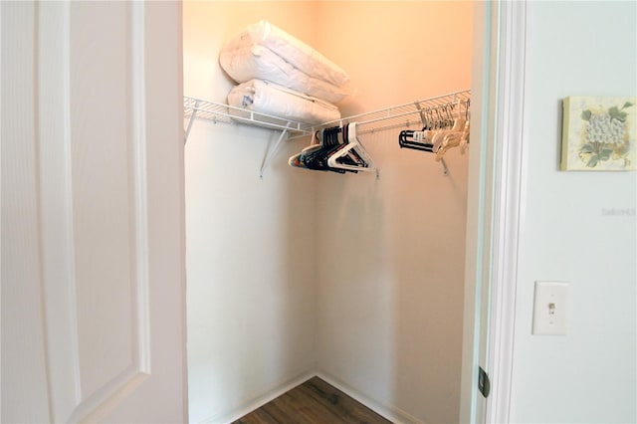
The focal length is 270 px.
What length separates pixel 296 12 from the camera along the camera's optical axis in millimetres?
1938

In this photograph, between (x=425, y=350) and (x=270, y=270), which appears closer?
(x=425, y=350)

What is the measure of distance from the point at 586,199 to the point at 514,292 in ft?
0.84

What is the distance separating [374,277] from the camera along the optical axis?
1.80m

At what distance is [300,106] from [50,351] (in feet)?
4.92

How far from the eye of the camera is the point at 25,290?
0.91 feet

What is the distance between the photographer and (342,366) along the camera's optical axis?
200 cm

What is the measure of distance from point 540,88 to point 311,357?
7.30 ft

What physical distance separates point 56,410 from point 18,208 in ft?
0.79

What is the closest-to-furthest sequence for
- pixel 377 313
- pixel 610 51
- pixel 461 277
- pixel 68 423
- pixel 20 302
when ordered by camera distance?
pixel 20 302, pixel 68 423, pixel 610 51, pixel 461 277, pixel 377 313

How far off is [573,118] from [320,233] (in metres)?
1.67

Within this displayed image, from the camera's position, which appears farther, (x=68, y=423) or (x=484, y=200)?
(x=484, y=200)

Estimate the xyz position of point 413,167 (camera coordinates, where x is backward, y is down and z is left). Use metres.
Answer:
(-1.60, -0.26, -0.56)

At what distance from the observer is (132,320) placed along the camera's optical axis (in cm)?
44

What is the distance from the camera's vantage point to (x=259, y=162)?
5.97 ft

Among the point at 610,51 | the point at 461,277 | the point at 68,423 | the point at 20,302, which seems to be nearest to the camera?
the point at 20,302

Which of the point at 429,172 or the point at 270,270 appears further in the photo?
the point at 270,270

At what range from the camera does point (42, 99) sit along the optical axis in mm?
289

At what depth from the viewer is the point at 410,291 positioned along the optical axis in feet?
5.40

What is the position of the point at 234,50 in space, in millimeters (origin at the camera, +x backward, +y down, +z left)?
(-1450, -869, 452)

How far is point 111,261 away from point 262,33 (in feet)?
4.22

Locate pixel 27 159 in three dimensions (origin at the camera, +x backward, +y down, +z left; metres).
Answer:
(-0.28, -0.05, 0.30)

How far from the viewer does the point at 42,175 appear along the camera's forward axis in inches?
11.5
